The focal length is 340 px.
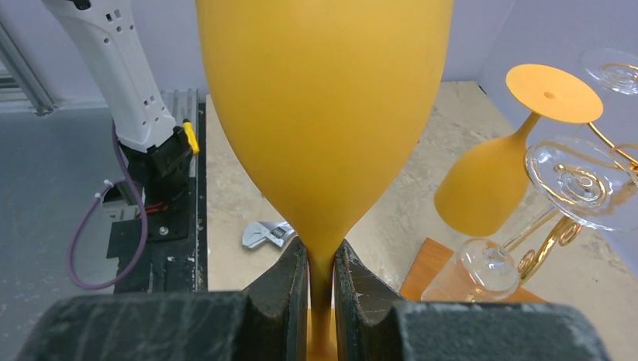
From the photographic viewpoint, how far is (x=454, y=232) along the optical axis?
589mm

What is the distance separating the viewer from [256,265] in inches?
20.47

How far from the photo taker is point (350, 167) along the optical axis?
9.6 centimetres

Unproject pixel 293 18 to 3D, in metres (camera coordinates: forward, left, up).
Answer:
(0.078, 0.006, 0.037)

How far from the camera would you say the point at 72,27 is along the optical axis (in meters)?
0.34

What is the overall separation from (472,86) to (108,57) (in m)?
0.84

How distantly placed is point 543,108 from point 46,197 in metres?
0.72

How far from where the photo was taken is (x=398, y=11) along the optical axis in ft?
0.26

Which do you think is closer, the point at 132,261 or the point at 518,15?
the point at 132,261

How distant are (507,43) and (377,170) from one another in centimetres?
90.1

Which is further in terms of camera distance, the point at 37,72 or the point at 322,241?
the point at 37,72

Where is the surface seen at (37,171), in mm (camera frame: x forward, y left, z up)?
(608, 504, 16)

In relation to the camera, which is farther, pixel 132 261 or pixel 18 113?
pixel 18 113

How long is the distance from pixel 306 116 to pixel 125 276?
51.4 cm

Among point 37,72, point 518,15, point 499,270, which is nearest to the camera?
point 499,270

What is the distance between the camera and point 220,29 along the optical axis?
0.09 meters

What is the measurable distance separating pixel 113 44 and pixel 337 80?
0.37m

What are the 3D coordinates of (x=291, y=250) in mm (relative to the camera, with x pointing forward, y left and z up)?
(119, 10, -25)

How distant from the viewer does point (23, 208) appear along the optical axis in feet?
1.83

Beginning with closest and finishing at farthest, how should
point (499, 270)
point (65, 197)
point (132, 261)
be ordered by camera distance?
point (499, 270), point (132, 261), point (65, 197)

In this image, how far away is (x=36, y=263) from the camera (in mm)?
500

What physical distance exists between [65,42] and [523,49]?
0.96m

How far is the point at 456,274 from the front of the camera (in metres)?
0.31
